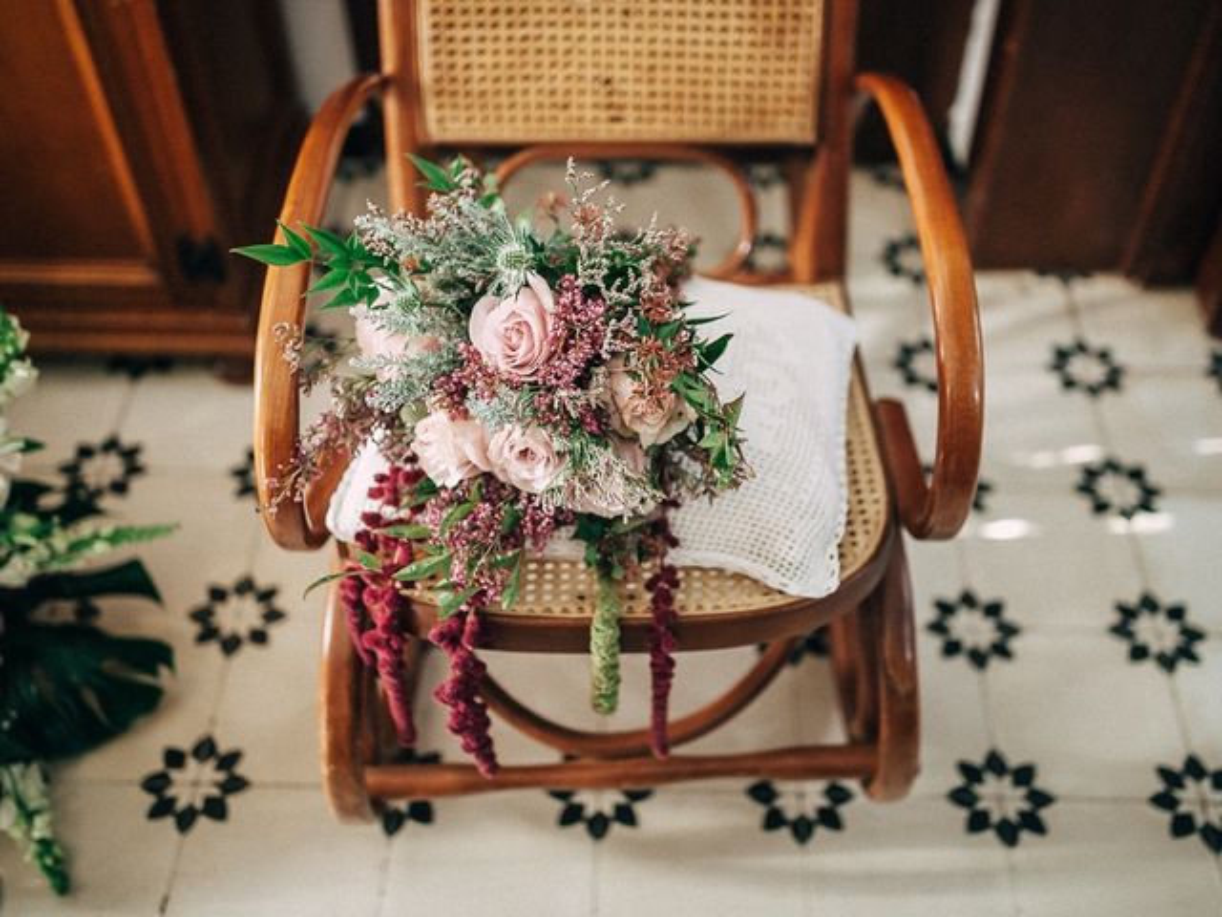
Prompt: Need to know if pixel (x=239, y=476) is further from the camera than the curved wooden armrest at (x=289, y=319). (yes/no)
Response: yes

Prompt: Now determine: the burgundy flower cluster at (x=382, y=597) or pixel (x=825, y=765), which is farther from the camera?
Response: pixel (x=825, y=765)

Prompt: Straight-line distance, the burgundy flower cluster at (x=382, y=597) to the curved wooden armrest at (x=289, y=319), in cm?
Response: approx. 23.2 cm

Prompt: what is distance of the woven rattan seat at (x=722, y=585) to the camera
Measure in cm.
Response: approx. 146.4 cm

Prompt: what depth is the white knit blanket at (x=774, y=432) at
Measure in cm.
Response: approx. 148.8 cm

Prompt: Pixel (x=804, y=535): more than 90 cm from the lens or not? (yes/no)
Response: yes

